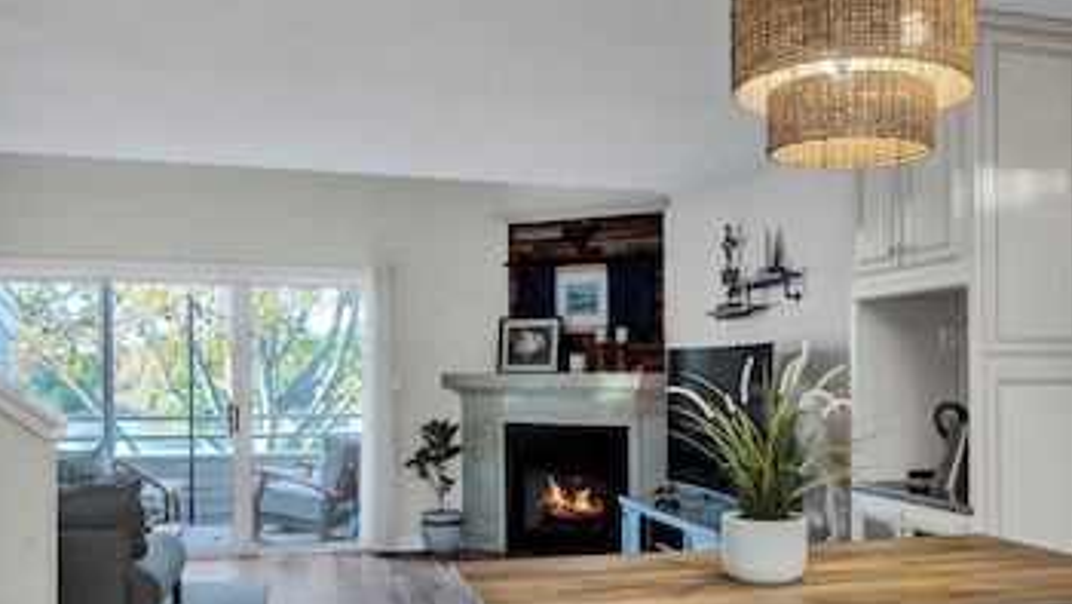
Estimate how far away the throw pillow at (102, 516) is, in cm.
336.3
